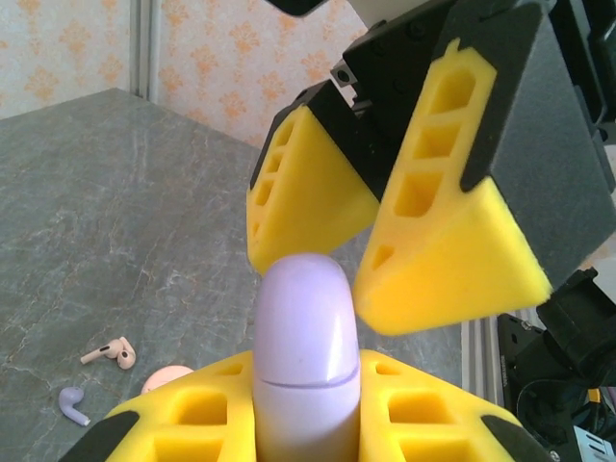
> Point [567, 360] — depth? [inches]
The depth is 14.7 in.
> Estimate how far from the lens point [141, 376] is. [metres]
That's 0.318 m.
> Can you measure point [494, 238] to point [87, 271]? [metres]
They're about 0.407 m apart.
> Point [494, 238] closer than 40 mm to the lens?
No.
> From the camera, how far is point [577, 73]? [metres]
Depth: 0.093 m.
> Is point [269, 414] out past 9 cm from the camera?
No.
